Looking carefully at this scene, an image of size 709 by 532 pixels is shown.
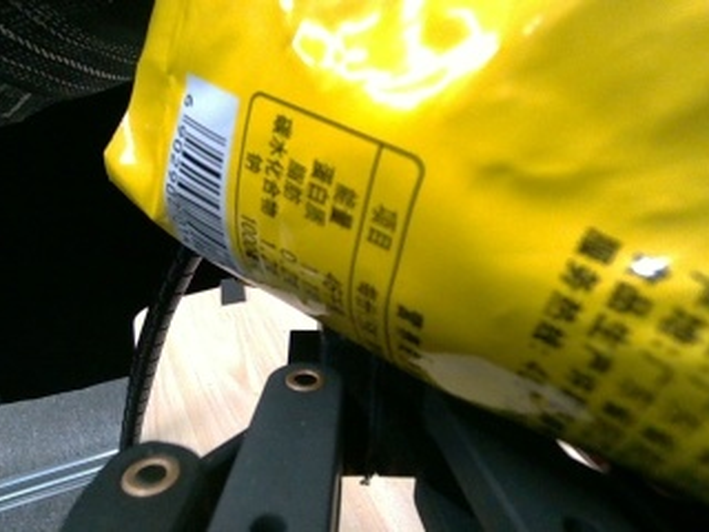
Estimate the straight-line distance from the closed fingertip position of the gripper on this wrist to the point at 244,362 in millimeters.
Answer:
240

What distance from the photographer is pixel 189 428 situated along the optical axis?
277 mm

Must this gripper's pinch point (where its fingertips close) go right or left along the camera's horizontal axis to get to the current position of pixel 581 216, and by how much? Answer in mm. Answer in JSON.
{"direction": "right", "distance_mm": 25}

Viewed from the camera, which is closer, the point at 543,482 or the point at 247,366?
the point at 543,482

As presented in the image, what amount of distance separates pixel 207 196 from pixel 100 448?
1274mm

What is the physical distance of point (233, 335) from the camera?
1.193 feet

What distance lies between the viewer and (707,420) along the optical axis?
0.050 m

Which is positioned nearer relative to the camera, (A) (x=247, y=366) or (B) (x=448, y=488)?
(B) (x=448, y=488)

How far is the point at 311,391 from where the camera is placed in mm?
72

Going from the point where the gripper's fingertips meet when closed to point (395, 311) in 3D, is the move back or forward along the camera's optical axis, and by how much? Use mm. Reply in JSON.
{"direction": "back", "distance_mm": 51}

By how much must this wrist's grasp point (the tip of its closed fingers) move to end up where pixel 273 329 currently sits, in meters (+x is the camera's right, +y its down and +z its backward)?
(-0.061, 0.042, -0.257)

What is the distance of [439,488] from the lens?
78 millimetres

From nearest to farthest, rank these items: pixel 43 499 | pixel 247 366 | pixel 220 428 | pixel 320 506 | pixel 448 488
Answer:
pixel 320 506 < pixel 448 488 < pixel 220 428 < pixel 247 366 < pixel 43 499

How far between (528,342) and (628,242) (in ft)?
0.046

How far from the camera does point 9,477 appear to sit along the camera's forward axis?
1047mm

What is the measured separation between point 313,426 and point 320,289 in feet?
0.061

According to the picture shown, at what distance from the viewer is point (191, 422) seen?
0.924 feet

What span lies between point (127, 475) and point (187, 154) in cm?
5.6

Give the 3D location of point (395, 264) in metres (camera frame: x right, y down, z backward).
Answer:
(0.006, 0.000, -0.073)

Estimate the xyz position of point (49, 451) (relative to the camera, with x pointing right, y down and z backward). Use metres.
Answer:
(-0.752, 0.458, -1.118)

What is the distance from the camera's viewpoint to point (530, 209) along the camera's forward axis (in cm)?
5.2

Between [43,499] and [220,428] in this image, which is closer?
[220,428]

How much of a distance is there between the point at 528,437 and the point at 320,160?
0.050 m

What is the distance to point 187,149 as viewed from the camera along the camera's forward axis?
87 millimetres

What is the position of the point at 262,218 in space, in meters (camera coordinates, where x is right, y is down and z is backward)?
(-0.016, -0.008, -0.085)

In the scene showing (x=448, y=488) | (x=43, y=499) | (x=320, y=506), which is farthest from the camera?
(x=43, y=499)

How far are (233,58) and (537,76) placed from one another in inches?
1.59
